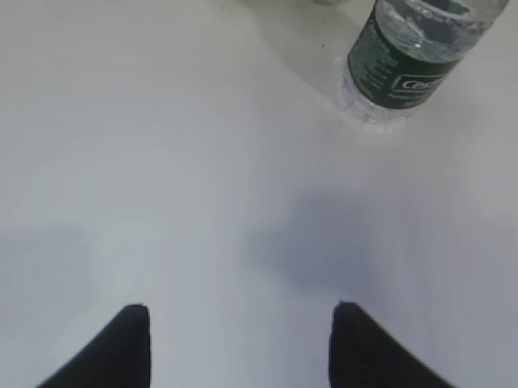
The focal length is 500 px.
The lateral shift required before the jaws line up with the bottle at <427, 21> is 9.3 cm right.
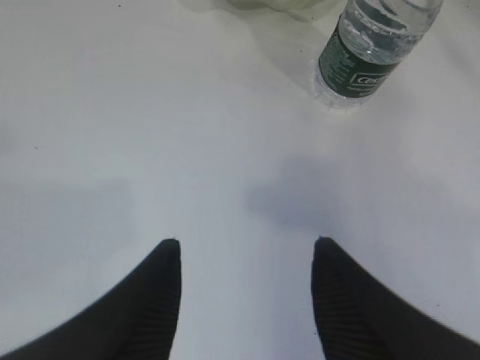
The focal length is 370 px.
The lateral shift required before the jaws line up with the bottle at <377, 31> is 9.1 cm right.
